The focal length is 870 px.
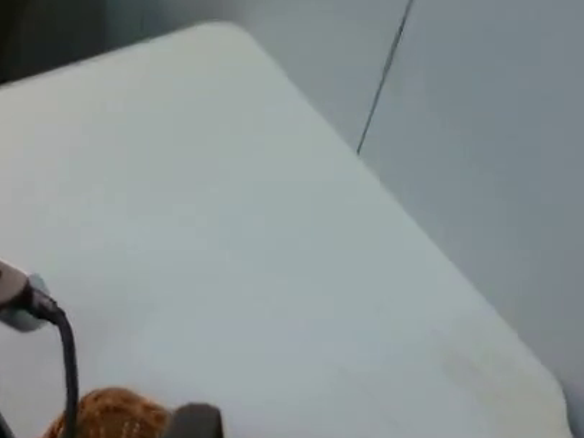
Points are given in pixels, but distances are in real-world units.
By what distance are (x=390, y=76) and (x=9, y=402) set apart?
394 millimetres

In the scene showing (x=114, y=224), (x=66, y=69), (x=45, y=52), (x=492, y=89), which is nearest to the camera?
(x=492, y=89)

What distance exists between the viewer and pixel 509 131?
0.648 m

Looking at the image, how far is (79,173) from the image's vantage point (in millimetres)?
745

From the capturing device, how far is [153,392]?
0.634 m

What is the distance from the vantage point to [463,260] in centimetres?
74.7

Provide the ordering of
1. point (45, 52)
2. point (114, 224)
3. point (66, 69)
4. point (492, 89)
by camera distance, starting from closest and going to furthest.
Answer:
1. point (492, 89)
2. point (114, 224)
3. point (66, 69)
4. point (45, 52)

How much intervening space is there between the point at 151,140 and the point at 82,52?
24.18 inches

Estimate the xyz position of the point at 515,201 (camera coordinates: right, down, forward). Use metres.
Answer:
(0.169, -0.013, 0.671)

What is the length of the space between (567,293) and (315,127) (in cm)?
28.3

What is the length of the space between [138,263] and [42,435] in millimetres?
159

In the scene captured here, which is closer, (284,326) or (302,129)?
(284,326)

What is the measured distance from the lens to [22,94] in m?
0.788

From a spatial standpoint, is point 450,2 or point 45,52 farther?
point 45,52

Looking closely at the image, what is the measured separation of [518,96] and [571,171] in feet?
0.211

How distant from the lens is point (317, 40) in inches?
31.68

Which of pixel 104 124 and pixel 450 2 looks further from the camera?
pixel 104 124

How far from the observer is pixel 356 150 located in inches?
32.13

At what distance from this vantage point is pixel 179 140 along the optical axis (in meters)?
0.787

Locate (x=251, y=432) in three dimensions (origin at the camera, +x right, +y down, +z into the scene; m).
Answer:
(-0.030, 0.154, 0.628)

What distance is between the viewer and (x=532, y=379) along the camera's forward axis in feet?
2.292

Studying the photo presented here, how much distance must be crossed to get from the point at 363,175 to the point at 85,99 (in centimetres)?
26.3

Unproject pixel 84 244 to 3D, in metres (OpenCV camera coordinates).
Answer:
(-0.168, 0.021, 0.702)
